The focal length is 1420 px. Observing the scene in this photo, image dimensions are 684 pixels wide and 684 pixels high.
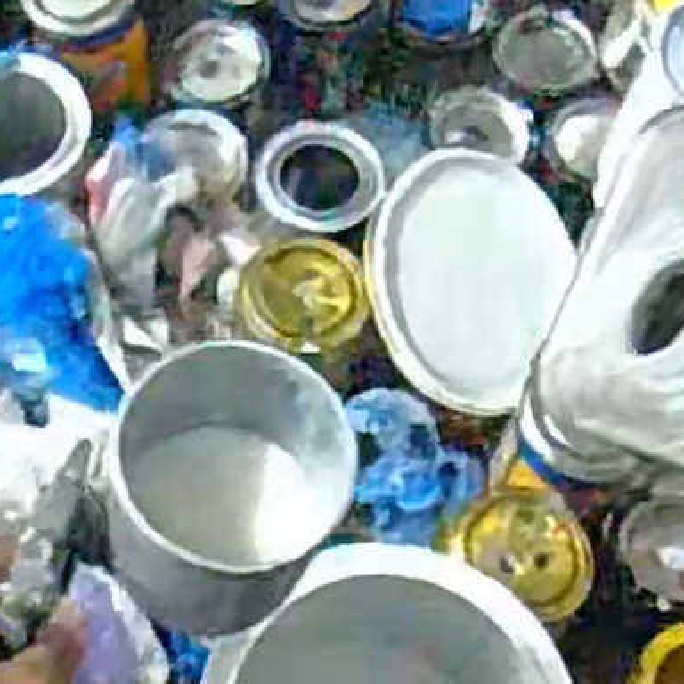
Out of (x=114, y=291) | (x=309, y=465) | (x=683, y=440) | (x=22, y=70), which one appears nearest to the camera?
(x=683, y=440)

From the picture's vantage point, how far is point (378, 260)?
0.792 meters

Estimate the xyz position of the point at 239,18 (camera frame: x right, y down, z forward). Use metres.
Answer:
(-0.069, -0.219, 0.950)

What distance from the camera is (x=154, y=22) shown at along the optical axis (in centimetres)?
92.1

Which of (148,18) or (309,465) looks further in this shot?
(148,18)

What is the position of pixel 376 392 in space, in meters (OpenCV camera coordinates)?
(0.019, 0.029, 0.815)

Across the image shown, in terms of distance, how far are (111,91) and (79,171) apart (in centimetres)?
6.5

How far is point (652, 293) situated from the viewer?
0.417 m

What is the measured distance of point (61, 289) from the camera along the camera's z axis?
75.4 centimetres

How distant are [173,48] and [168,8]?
0.028 meters

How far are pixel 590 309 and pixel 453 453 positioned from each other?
1.396 ft

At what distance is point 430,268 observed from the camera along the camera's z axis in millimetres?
813

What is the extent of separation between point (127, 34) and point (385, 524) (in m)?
0.338

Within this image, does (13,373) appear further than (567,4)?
No

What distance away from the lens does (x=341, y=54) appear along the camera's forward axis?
91.6 centimetres

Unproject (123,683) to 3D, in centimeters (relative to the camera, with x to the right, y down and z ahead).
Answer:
(-10.8, 16.8, 70.4)

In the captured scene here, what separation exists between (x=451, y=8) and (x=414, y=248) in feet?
0.680

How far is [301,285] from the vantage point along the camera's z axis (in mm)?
783

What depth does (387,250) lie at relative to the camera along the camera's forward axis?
80.0 centimetres

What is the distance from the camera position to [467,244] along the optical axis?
827mm

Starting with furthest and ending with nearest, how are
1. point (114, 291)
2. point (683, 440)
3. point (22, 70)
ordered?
1. point (22, 70)
2. point (114, 291)
3. point (683, 440)

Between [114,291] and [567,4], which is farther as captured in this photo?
[567,4]
